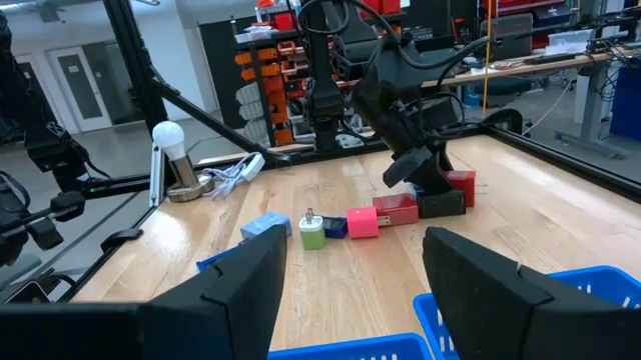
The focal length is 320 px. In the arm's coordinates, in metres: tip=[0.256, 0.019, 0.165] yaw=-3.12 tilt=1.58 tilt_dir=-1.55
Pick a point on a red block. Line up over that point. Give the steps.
Red block: pixel (462, 179)
Going straight down, the gripper lands: below the image
Gap right in the image ~ 0.162 m
Gap up in the image ~ 0.322 m
Image right, in the arm's axes = (cos(yaw), sin(yaw)) = (cos(-3.12), sin(-3.12)) = (-1.000, -0.022)
Image up, in the arm's axes = (-sin(yaw), cos(yaw)) = (0.022, -1.000)
Move = gap right * image right + gap up * image up = 0.162 * (-1.000, -0.022) + 0.322 * (0.022, -1.000) = (-0.155, -0.326) m
New position = tip + move = (0.256, 0.019) + (-0.155, -0.326) = (0.101, -0.307) m
Distance to move = sqrt((-0.155)**2 + (-0.326)**2) = 0.361 m
Lined up before moving (within 0.02 m)? 0.361 >= 0.02, so no
